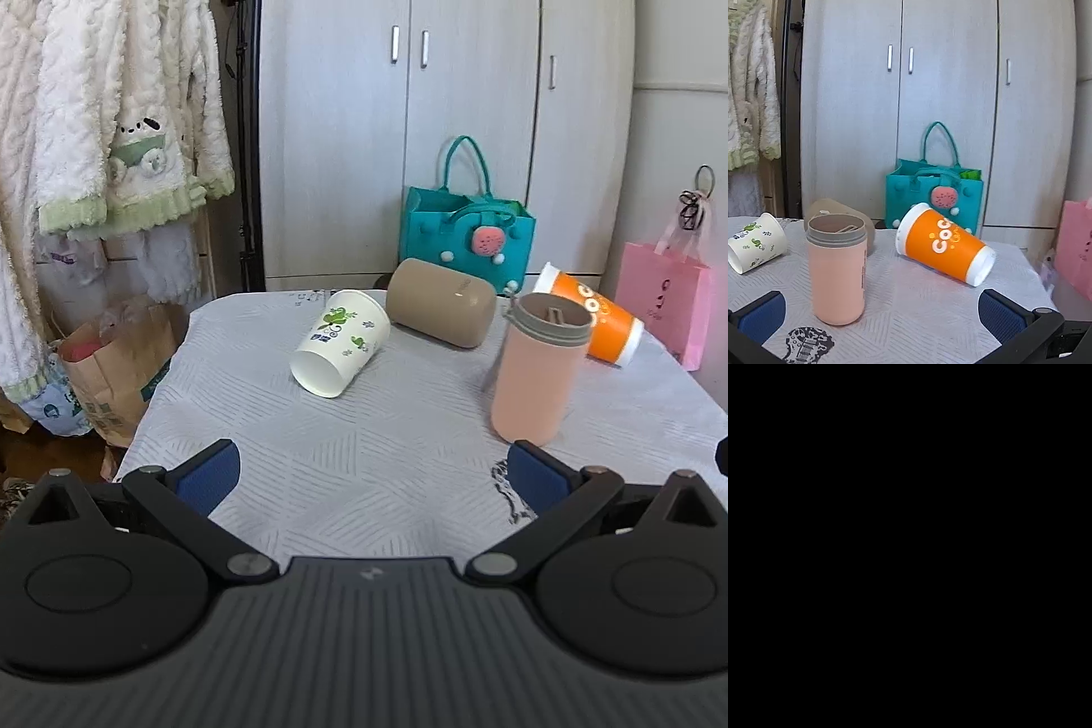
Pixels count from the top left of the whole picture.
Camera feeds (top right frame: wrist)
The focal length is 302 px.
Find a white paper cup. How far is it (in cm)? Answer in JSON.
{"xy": [756, 243], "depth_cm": 40.1}
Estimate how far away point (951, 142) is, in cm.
98.6
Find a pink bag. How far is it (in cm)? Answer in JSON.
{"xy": [1090, 252], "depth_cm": 76.7}
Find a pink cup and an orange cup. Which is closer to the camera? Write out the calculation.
Pink cup: pixel (837, 268), depth ≈ 29.0 cm
Orange cup: pixel (944, 248), depth ≈ 41.5 cm
Depths: 29.0 < 41.5
Closer to the camera: pink cup
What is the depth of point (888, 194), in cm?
92.5
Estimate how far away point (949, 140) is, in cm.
101.9
